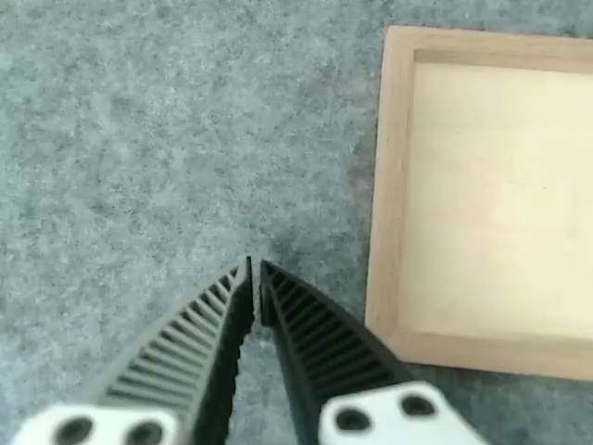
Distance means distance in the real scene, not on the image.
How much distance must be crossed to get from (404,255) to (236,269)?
6.4 cm

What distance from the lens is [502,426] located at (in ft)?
0.459

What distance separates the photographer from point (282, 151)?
16.2 cm

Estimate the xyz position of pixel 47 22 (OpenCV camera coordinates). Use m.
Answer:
(-0.106, -0.085, 0.178)

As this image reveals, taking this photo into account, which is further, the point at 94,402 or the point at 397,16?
the point at 397,16

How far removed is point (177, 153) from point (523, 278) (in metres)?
0.135

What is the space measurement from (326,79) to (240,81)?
0.035m

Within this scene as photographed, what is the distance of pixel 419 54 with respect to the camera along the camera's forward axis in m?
0.165

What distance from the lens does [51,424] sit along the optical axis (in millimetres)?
70

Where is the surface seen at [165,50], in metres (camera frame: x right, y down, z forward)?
(-0.054, -0.071, 0.173)

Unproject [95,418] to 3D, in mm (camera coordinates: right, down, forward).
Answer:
(-34, 33, 71)

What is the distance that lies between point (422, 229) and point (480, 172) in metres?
0.030

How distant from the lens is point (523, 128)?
15.7 cm

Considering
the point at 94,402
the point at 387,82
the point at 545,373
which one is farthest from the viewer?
the point at 387,82

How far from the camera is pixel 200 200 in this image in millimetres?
160

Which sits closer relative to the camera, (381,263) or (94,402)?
(94,402)

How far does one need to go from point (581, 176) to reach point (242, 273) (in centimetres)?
12.7

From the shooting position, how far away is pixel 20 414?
0.149 metres

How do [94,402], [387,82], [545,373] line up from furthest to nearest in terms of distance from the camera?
[387,82]
[545,373]
[94,402]

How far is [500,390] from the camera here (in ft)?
0.466

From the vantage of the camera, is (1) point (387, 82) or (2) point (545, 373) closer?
(2) point (545, 373)

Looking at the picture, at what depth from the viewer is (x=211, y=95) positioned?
0.552ft

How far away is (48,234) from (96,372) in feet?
0.182
